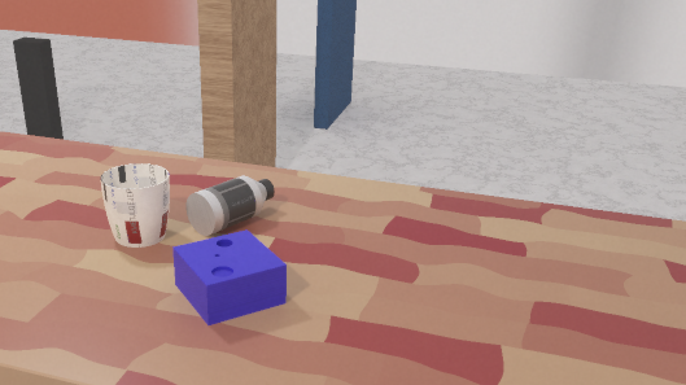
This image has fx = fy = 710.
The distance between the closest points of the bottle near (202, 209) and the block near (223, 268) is 77mm.
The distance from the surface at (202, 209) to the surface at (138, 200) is 90mm.
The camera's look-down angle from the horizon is 23 deg.
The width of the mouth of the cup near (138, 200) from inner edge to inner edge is 83mm.
